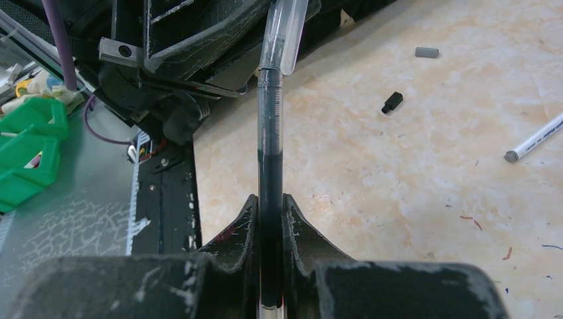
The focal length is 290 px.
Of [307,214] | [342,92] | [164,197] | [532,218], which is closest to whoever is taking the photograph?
[532,218]

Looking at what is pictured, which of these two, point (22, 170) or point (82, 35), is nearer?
point (82, 35)

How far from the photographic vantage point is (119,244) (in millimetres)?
464

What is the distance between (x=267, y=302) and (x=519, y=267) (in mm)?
263

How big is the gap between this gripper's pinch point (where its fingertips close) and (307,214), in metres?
0.228

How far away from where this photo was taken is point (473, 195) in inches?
11.97

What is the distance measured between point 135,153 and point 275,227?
1.817 feet

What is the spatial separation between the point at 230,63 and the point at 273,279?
103mm

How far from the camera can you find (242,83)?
166 mm

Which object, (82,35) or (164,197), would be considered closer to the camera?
(82,35)

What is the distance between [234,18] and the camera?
110 millimetres

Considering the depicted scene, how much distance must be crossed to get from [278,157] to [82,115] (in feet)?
2.820

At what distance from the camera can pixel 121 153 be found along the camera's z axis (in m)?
0.604

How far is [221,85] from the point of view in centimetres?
16.6

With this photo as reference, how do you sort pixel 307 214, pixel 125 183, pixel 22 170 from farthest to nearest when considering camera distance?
1. pixel 22 170
2. pixel 125 183
3. pixel 307 214

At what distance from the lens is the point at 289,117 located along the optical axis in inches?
18.58

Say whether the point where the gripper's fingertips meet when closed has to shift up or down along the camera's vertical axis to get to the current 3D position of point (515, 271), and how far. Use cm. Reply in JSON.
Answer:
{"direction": "down", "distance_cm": 7.9}

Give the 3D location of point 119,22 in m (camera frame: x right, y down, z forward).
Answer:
(-0.084, -0.072, 0.148)

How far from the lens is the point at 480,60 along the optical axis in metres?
0.387

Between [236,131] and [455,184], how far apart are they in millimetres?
341

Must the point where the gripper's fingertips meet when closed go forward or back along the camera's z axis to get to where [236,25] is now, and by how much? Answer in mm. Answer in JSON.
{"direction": "back", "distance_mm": 36}

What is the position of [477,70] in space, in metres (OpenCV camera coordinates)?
(0.263, -0.122, 0.381)

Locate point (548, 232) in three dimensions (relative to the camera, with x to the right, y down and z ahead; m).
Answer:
(0.248, 0.066, 0.263)

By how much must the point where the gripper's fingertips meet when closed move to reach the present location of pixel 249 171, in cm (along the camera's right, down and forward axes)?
(-4.6, -0.5, 29.6)

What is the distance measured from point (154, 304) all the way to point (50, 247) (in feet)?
2.189

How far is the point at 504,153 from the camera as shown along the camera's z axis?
31.3 cm

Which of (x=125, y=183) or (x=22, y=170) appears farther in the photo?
(x=22, y=170)
